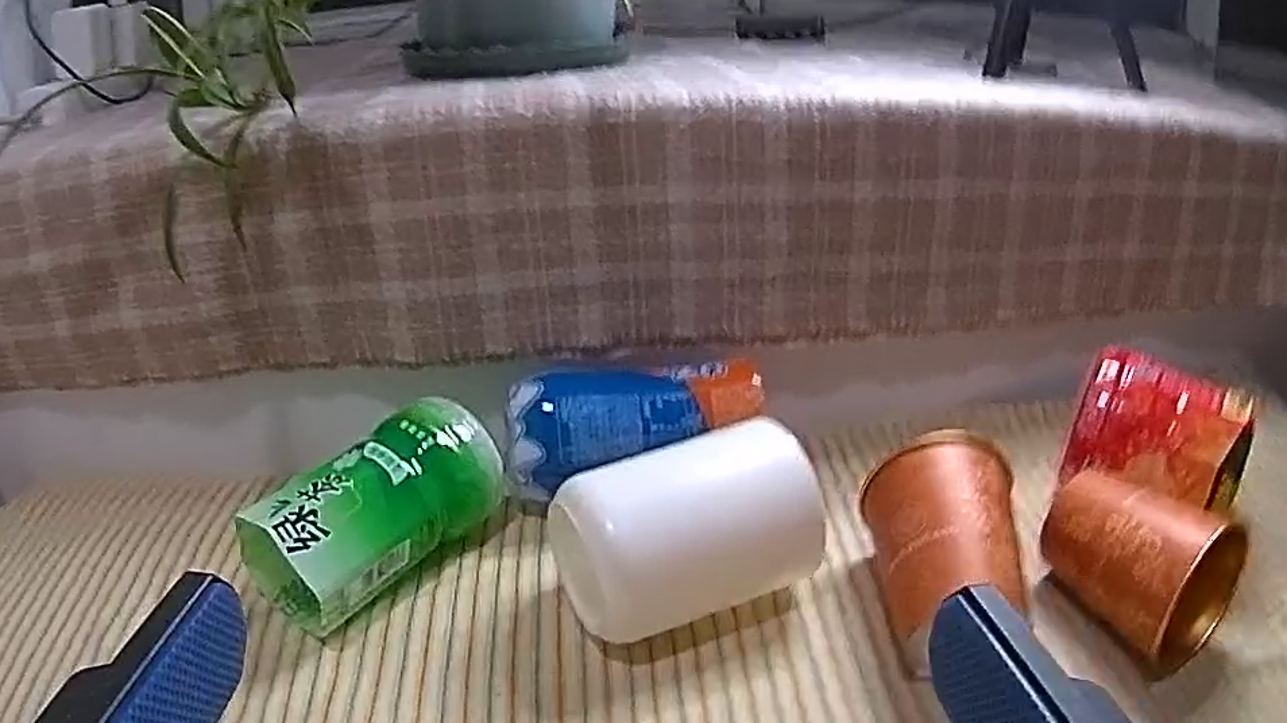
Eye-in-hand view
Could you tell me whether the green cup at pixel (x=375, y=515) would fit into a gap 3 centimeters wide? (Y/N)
N
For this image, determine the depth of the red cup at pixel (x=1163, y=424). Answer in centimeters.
32.1 centimeters
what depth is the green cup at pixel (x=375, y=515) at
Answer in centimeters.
32.5 centimeters
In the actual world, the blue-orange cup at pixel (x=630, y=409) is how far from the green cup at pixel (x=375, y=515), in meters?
0.125 meters
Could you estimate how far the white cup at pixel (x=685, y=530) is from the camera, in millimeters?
299 millimeters
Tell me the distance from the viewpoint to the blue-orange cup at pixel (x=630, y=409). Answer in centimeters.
37.8 centimeters
